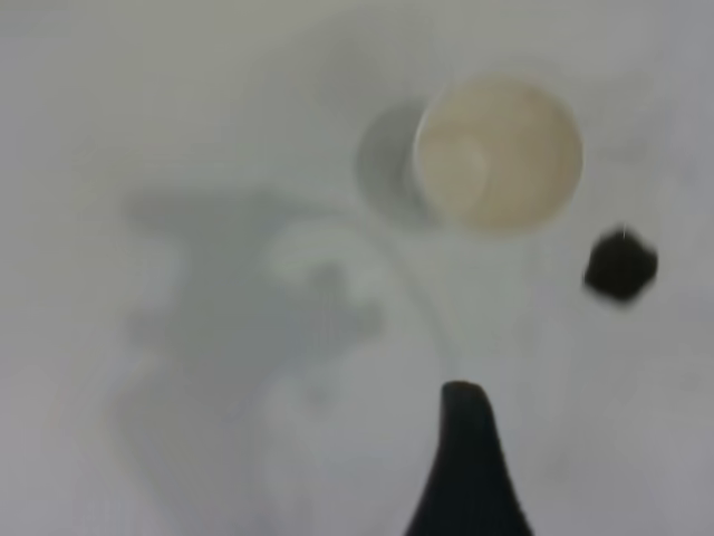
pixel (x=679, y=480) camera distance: 50.6 centimeters
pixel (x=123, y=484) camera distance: 45.7 centimeters
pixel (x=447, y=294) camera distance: 47.6 centimeters
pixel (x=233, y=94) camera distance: 45.0 centimeters
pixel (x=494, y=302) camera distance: 48.0 centimeters
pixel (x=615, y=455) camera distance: 49.8 centimeters
